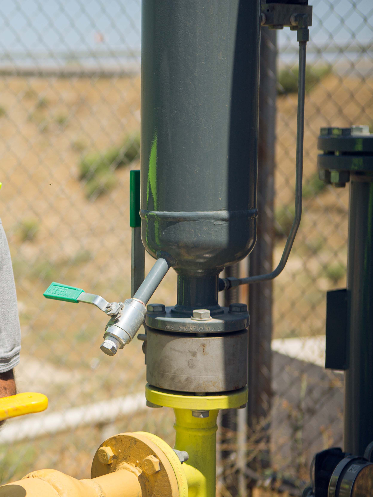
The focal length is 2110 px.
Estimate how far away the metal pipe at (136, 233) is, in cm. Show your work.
Opposite edges: (136, 169), (138, 288)
Actual size ≈ 14.9 cm
Size in the image = √((138 - 136)² + (288 - 169)²) = 119 px
Distance from the camera = focal length · actual size / size in the image = 2110 · 14.9 / 119 = 264.2 cm
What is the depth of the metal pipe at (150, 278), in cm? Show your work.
Opposite edges: (165, 259), (139, 300)
Actual size ≈ 5.9 cm
Size in the image = √((165 - 139)² + (300 - 259)²) = 49 px
Distance from the camera = focal length · actual size / size in the image = 2110 · 5.9 / 49 = 254.1 cm
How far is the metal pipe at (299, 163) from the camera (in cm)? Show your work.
Opposite edges: (306, 26), (223, 288)
Actual size ≈ 34.3 cm
Size in the image = √((306 - 223)² + (288 - 26)²) = 275 px
Distance from the camera = focal length · actual size / size in the image = 2110 · 34.3 / 275 = 263.2 cm
